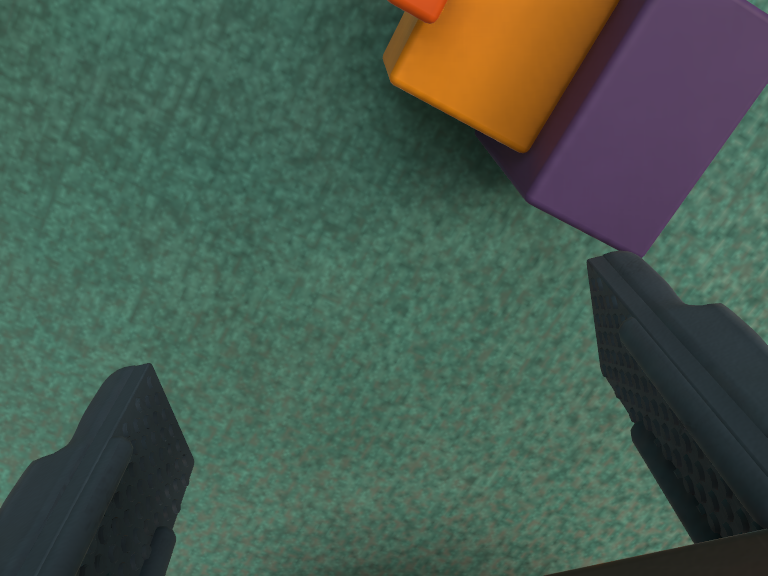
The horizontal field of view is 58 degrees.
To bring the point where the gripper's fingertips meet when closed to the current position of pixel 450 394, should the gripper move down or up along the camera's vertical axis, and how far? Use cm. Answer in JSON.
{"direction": "down", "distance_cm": 2.6}

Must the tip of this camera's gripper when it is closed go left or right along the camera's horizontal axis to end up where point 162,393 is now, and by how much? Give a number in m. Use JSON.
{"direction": "left", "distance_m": 0.048}

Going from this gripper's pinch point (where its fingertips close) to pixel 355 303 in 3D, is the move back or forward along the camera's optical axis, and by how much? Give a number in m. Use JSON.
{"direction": "forward", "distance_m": 0.108}

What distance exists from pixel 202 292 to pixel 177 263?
0.046 ft

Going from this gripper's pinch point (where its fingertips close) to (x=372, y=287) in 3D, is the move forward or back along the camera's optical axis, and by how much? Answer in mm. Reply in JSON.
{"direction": "forward", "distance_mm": 106}

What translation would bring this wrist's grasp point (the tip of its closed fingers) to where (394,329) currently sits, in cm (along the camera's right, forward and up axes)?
(0.5, 11.4, 0.1)

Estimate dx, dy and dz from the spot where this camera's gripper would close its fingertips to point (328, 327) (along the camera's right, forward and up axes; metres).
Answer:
(-0.020, 0.112, 0.002)

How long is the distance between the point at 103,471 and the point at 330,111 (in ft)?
0.490

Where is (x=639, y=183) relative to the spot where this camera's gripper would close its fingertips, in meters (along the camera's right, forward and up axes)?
(0.061, 0.010, 0.042)

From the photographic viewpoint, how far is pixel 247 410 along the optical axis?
0.279 meters

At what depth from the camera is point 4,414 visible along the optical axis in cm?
27.5

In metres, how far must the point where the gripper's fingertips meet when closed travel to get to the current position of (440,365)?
0.124

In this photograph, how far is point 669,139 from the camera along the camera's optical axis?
15.9 cm

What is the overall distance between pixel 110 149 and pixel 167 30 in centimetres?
4.5

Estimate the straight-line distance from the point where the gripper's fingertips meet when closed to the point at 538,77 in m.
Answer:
0.079

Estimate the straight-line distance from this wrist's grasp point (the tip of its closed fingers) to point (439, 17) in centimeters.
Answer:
8.1

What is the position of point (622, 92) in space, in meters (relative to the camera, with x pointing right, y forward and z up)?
(0.053, 0.154, 0.044)

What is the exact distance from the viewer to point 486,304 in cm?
26.3

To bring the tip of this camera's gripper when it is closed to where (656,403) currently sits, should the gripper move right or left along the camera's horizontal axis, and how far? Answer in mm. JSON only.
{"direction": "right", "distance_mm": 47}

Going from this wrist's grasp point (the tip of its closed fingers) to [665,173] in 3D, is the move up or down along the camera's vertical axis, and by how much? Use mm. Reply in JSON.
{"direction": "up", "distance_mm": 44}
